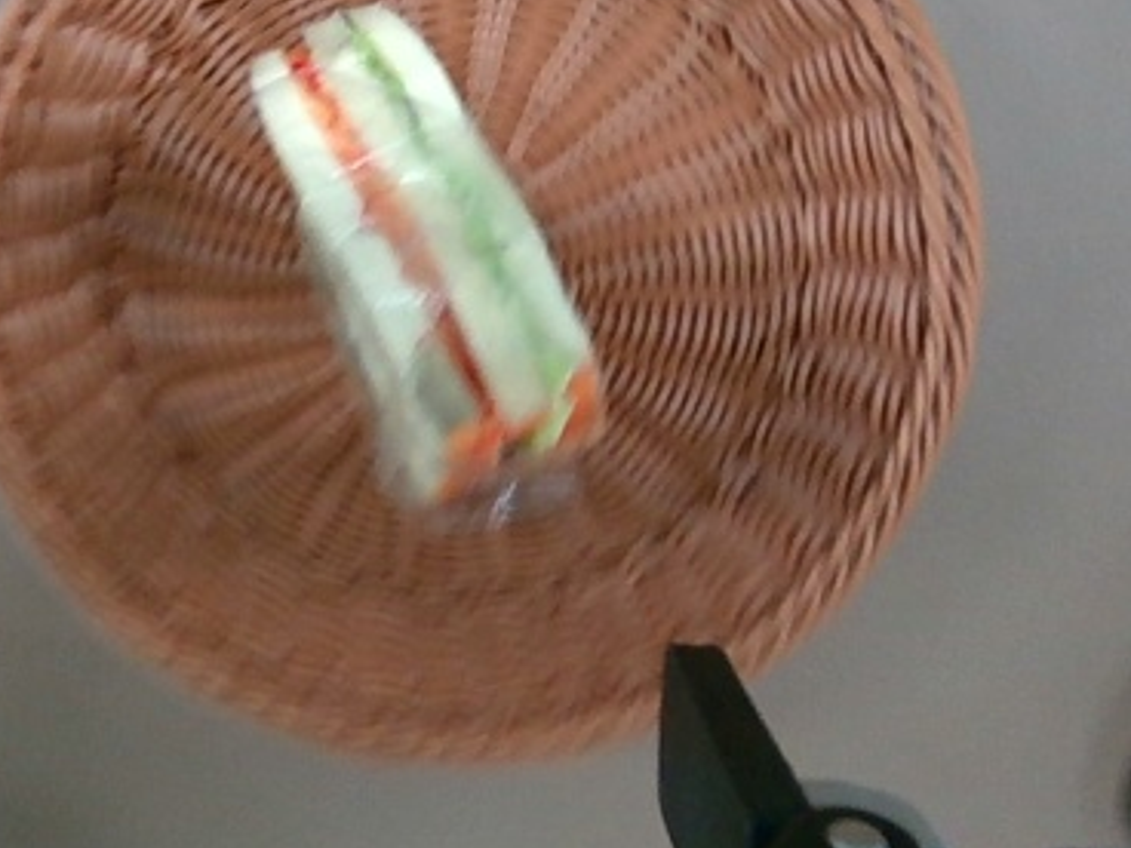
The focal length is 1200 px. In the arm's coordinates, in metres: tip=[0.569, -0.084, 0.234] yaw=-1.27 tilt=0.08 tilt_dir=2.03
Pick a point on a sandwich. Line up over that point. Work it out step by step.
Sandwich: pixel (425, 265)
Going straight down, the gripper lands at: (392, 410)
Error right in the picture: about 0.008 m
Error up in the picture: about 0.033 m
Picture right, in the arm's axes = (cos(yaw), sin(yaw)) = (cos(-1.27), sin(-1.27)) = (0.296, -0.955)
Picture up, in the arm's axes = (-sin(yaw), cos(yaw)) = (0.955, 0.296)
Move = error right * picture right + error up * picture up = 0.008 * (0.296, -0.955) + 0.033 * (0.955, 0.296) = (0.034, 0.002) m
Target = tip + move = (0.569, -0.084) + (0.034, 0.002) = (0.603, -0.082) m
Length of the move = sqrt(0.034^2 + 0.002^2) = 0.034 m
Lined up before the move (within 0.02 m)? 0.034 >= 0.02, so no
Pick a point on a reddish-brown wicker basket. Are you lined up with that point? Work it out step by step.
Reddish-brown wicker basket: pixel (769, 142)
Going straight down, the gripper lands at: (392, 410)
Error right in the picture: about 0.108 m
Error up in the picture: about 0.057 m
Picture right, in the arm's axes = (cos(yaw), sin(yaw)) = (cos(-1.27), sin(-1.27)) = (0.296, -0.955)
Picture up, in the arm's axes = (-sin(yaw), cos(yaw)) = (0.955, 0.296)
Move = error right * picture right + error up * picture up = 0.108 * (0.296, -0.955) + 0.057 * (0.955, 0.296) = (0.086, -0.086) m
Target = tip + move = (0.569, -0.084) + (0.086, -0.086) = (0.655, -0.170) m
Length of the move = sqrt(0.086^2 + (-0.086)^2) = 0.122 m
Lined up (within 0.02 m)? 0.122 >= 0.02, so no
